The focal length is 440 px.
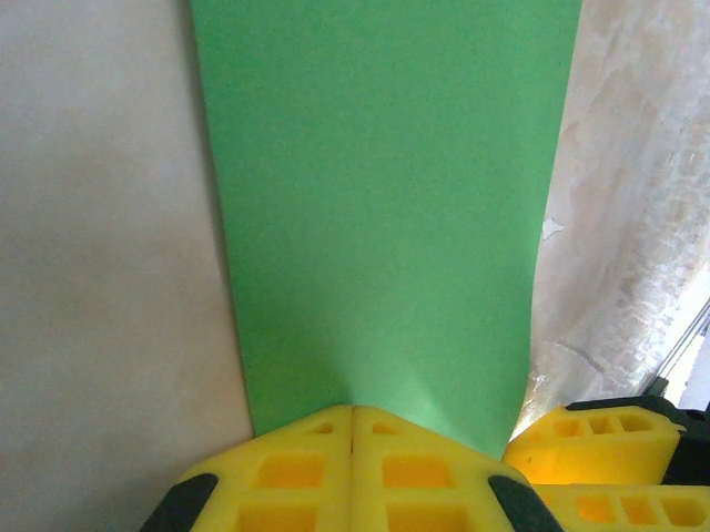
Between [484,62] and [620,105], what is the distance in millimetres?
81

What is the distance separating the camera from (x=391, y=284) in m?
0.090

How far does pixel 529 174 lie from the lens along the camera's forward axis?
0.371 feet

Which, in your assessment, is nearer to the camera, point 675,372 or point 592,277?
point 592,277

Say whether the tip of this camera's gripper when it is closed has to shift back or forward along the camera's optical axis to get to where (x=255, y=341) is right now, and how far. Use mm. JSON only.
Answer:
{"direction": "back", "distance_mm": 23}

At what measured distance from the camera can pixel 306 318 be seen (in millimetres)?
77

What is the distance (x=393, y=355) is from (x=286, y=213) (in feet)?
0.153

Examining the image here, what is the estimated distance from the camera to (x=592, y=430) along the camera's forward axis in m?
0.174

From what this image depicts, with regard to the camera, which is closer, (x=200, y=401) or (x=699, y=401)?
(x=200, y=401)

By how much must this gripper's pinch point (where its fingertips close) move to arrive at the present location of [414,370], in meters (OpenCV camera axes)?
(0.015, -0.010, 0.013)

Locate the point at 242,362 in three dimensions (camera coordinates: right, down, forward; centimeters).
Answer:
(-1.7, 1.5, 7.1)

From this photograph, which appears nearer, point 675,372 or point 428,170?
point 428,170

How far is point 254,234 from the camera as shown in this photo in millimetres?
64

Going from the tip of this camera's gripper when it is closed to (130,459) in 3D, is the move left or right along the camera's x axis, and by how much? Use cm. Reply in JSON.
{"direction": "left", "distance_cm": 3.2}

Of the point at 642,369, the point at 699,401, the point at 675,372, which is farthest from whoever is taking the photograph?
the point at 699,401

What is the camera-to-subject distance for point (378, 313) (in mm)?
90

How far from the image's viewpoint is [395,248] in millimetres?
87

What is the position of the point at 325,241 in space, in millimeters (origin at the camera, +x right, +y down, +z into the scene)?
(-4, -5, 74)

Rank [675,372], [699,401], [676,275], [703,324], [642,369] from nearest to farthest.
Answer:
1. [676,275]
2. [642,369]
3. [675,372]
4. [703,324]
5. [699,401]

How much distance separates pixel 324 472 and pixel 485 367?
83 millimetres

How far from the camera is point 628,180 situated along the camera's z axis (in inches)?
6.57

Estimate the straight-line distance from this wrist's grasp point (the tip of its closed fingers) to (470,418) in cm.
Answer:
6.2

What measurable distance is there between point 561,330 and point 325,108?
147 mm

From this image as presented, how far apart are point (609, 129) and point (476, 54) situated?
0.266ft

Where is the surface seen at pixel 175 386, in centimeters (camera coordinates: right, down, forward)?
(-2.5, 1.7, 6.3)

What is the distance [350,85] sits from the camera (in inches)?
2.62

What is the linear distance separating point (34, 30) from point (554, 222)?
13.1 cm
